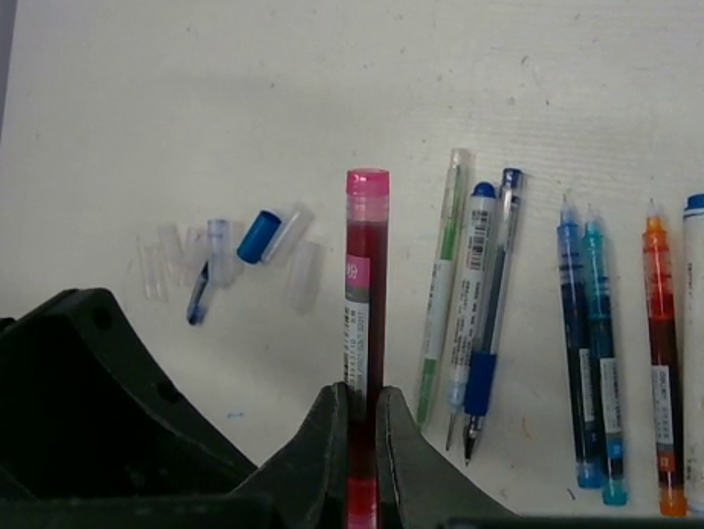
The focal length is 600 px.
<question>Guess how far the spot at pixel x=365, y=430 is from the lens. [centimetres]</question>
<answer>It's 13.3cm away.</answer>
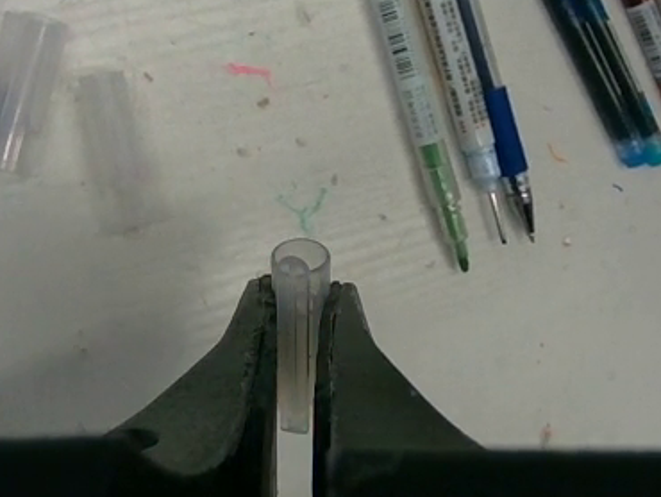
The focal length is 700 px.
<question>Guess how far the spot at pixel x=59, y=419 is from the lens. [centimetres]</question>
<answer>It's 18.9cm away.</answer>
